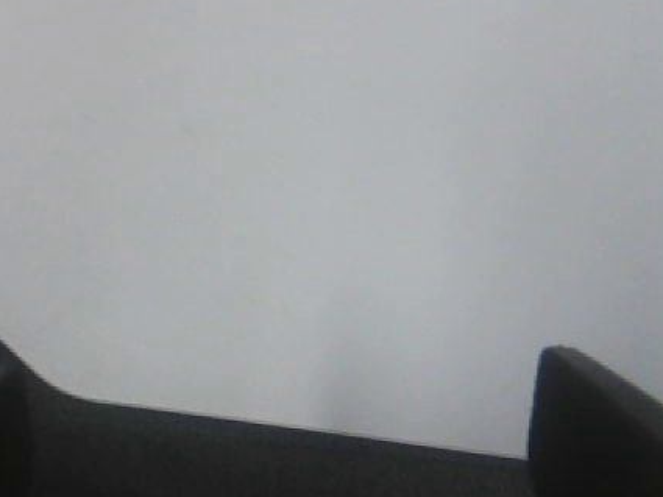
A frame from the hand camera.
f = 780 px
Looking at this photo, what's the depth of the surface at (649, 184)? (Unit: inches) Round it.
13
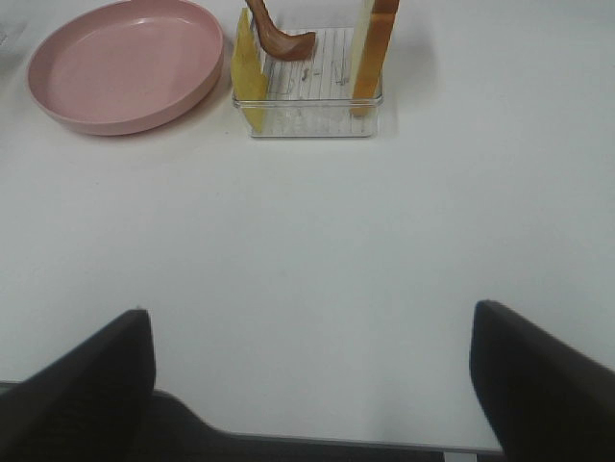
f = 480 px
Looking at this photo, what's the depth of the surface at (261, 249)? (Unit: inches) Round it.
15
